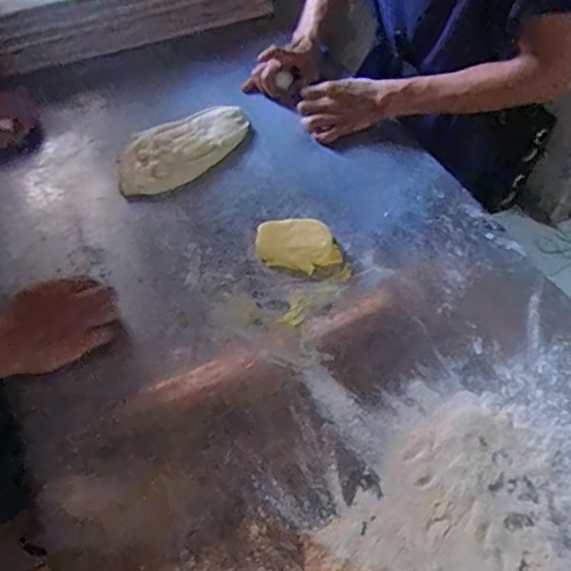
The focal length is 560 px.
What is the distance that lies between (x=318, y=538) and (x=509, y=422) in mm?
233

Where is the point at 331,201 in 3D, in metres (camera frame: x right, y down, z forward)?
(0.064, -0.117, 0.771)

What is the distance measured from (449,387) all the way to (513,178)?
1.482 metres

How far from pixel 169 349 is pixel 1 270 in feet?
0.835

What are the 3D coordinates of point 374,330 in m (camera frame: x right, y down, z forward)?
(0.102, 0.051, 0.640)

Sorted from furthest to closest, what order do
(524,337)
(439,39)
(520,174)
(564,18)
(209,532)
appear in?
(520,174)
(439,39)
(564,18)
(524,337)
(209,532)

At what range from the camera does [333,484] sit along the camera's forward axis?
1.793 ft

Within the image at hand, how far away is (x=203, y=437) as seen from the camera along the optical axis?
0.566m

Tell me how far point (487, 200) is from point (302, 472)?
1.608 m

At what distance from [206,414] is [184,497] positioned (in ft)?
0.276

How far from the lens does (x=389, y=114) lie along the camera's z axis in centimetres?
81.5

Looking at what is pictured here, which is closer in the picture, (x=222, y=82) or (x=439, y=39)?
(x=439, y=39)

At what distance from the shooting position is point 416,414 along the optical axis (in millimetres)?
588

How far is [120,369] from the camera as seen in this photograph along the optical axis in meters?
0.601

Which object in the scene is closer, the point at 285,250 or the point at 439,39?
the point at 285,250

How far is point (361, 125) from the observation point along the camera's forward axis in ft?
2.713

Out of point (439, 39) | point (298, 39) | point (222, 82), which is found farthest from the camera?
point (222, 82)

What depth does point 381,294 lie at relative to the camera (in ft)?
2.189

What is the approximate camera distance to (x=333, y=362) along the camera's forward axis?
0.617 meters

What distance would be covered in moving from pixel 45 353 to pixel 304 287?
29.8cm

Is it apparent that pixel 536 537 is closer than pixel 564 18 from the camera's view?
Yes

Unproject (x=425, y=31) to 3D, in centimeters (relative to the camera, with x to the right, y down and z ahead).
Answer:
(21.0, -38.1, 83.3)

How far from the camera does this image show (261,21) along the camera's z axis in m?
1.160
